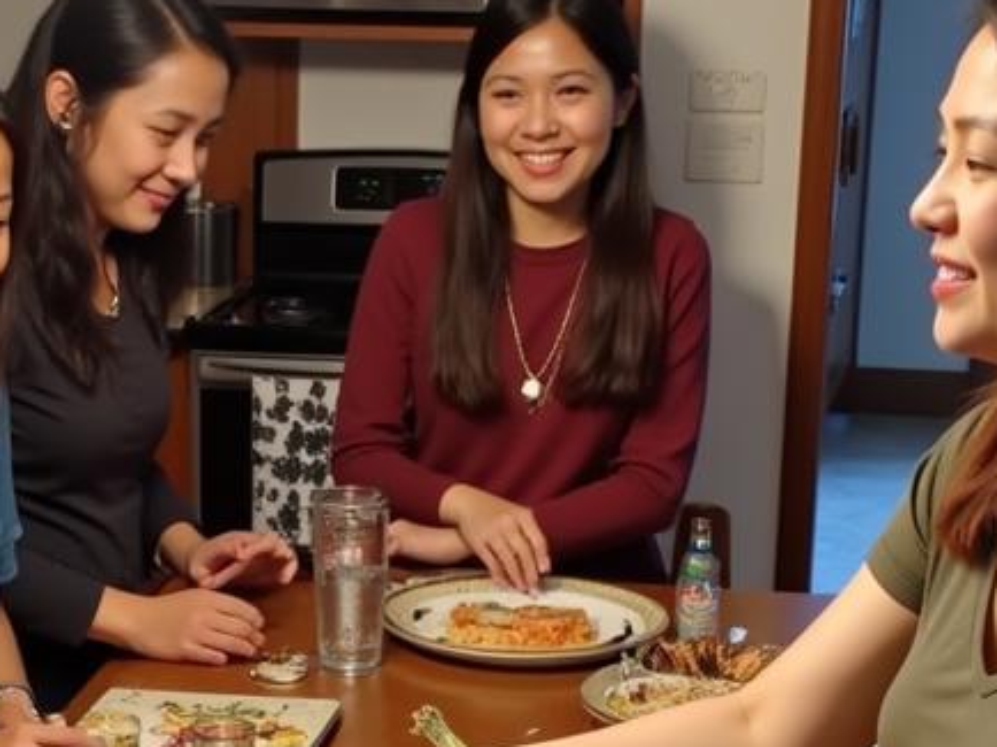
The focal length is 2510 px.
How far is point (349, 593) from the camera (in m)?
2.867
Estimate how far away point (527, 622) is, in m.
3.068
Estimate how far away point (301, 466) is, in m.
4.695
